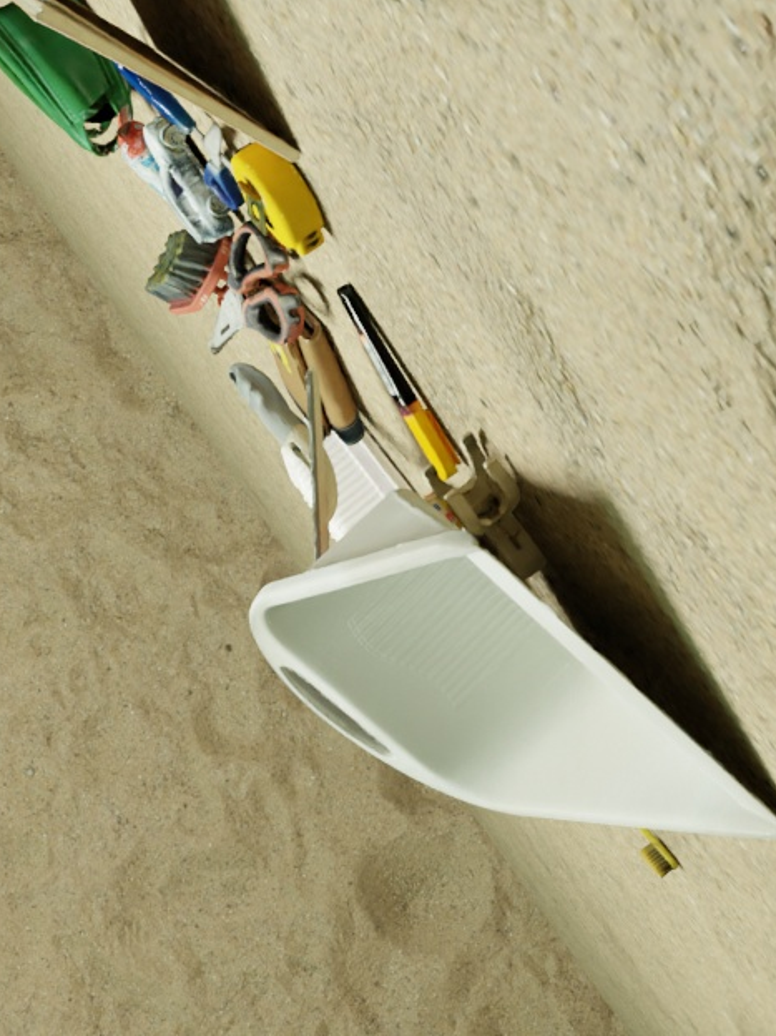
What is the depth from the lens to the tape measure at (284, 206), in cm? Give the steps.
Edges: (246, 144), (313, 251)
Physical span across the line of sight ≈ 6.5 cm
Span in the image = √((313 - 246)² + (251 - 144)²) = 126 px
Focal length ≈ 1520 px
Distance from the camera = focal length · physical span / span in the image = 1520 · 6.5 / 126 = 78.4 cm
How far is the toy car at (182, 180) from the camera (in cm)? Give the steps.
Edges: (151, 120), (216, 239)
Physical span across the line of sight ≈ 8.9 cm
Span in the image = √((216 - 151)² + (239 - 120)²) = 136 px
Distance from the camera = focal length · physical span / span in the image = 1520 · 8.9 / 136 = 99.5 cm
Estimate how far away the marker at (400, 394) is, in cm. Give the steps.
Edges: (345, 283), (453, 475)
Physical span across the line of sight ≈ 12.1 cm
Span in the image = √((453 - 345)² + (475 - 283)²) = 220 px
Distance from the camera = focal length · physical span / span in the image = 1520 · 12.1 / 220 = 83.6 cm
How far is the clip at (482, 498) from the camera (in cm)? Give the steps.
Edges: (434, 478), (542, 571)
Physical span across the line of sight ≈ 7.5 cm
Span in the image = √((542 - 434)² + (571 - 478)²) = 143 px
Distance from the camera = focal length · physical span / span in the image = 1520 · 7.5 / 143 = 79.7 cm
